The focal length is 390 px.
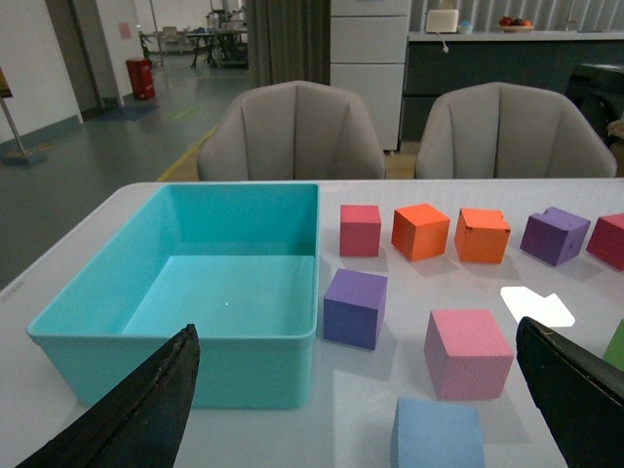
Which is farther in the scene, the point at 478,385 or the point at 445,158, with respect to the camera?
the point at 445,158

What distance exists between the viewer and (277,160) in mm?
1061

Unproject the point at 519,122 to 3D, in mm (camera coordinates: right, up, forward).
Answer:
(534, 302, 993)

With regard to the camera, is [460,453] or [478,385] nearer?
[460,453]

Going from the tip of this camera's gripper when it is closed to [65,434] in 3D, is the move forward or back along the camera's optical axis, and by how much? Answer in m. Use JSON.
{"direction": "back", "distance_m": 0.036}

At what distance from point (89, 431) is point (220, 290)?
1.517 ft

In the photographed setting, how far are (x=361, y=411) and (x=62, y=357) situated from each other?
26.1cm

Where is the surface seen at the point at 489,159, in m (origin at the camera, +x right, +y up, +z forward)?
(0.470, 0.212, 1.021)

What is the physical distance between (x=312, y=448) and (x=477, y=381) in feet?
0.521

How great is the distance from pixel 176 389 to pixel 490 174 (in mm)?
1094

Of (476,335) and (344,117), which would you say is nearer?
(476,335)

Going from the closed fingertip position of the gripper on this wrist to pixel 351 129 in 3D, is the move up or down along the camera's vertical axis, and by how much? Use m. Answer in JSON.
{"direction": "up", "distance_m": 0.300}

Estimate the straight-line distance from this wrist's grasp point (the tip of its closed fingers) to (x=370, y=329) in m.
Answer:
0.315

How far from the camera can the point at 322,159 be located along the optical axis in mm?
1036

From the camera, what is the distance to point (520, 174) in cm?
100.8

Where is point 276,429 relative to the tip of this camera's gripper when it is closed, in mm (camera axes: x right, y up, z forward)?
(-40, -146, 241)

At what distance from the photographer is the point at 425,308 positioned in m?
0.482

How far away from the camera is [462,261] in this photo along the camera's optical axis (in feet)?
1.866

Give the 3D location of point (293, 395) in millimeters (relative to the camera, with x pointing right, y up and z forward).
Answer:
(-16, -138, 344)

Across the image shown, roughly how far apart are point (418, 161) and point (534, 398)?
91.7 centimetres

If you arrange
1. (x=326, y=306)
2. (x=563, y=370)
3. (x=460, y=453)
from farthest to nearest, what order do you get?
1. (x=326, y=306)
2. (x=460, y=453)
3. (x=563, y=370)

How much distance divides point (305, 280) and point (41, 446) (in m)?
0.327

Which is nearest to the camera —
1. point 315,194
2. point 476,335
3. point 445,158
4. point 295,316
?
point 476,335

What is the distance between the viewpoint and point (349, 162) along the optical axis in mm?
990

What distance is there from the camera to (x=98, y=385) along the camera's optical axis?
340mm

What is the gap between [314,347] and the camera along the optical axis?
42.8 centimetres

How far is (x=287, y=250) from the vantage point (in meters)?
0.600
